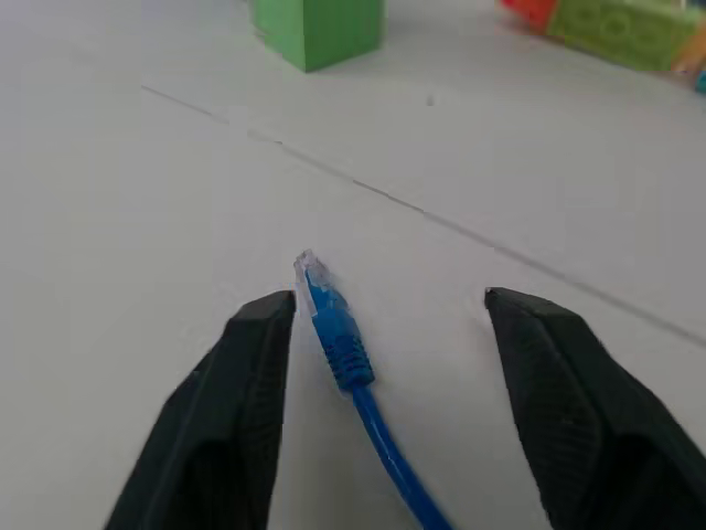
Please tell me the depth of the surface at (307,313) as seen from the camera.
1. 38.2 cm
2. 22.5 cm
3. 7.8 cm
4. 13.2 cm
4

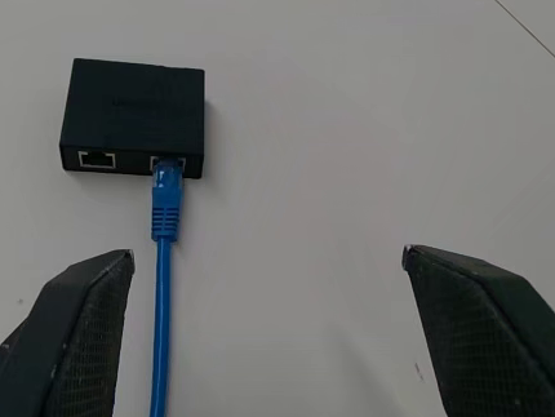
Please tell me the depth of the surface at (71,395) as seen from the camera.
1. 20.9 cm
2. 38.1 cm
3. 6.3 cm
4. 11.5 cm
3

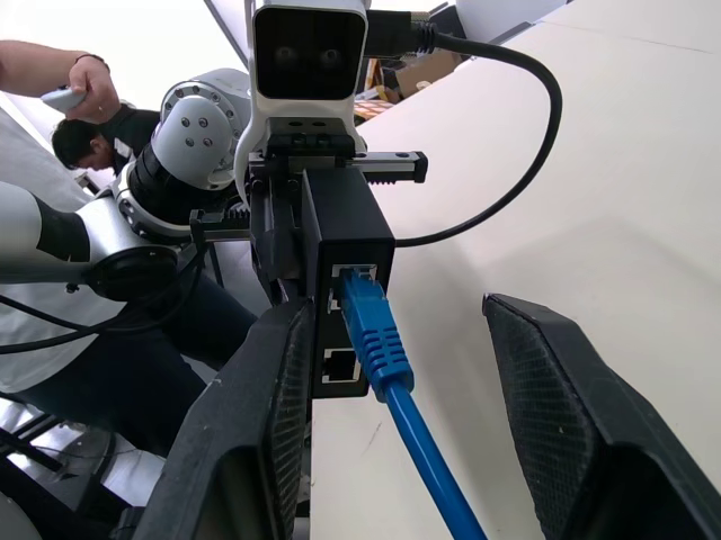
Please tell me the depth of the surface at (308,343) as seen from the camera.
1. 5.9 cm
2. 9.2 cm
2

